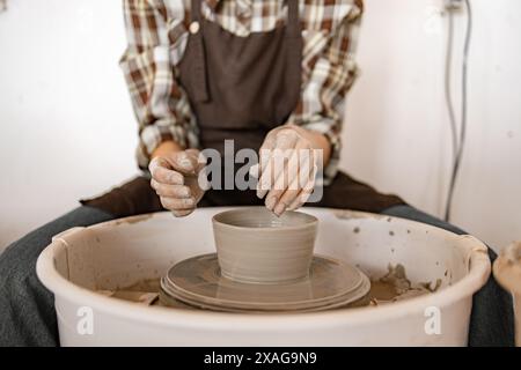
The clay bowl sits 1.23 m from the camera.
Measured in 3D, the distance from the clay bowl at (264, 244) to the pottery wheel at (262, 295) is 0.07 m.
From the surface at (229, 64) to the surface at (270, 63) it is 0.08 m.
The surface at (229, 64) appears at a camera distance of 1.70 m.
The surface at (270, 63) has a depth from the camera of 1.72 m.
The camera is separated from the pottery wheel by 1.21 m.
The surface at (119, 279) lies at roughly 1.45 m from the camera.
